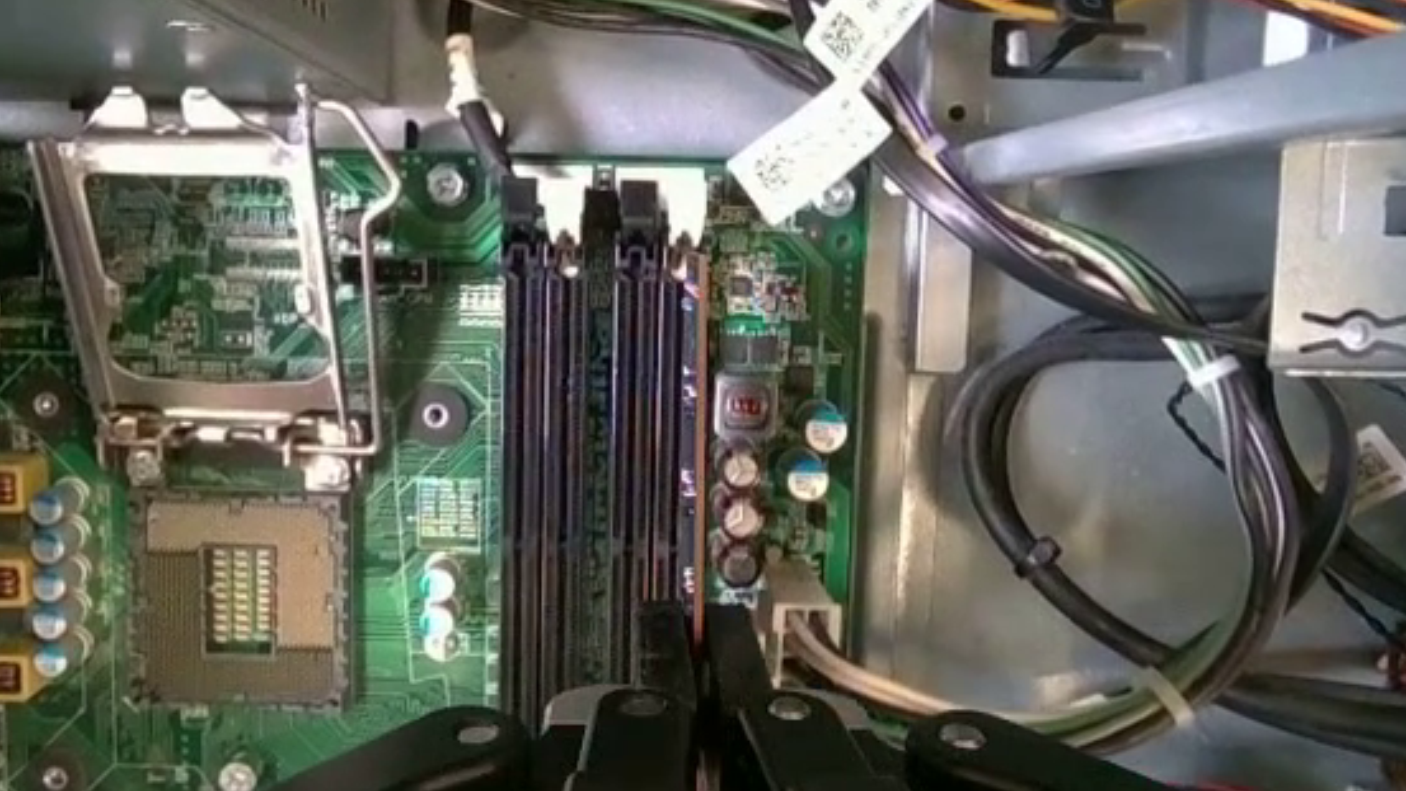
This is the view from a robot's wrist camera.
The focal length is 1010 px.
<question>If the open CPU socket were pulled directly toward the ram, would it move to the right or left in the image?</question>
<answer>Right</answer>
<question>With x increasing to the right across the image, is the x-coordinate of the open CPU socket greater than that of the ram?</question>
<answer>No</answer>
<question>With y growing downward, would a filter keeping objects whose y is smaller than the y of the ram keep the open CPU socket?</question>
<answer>No</answer>
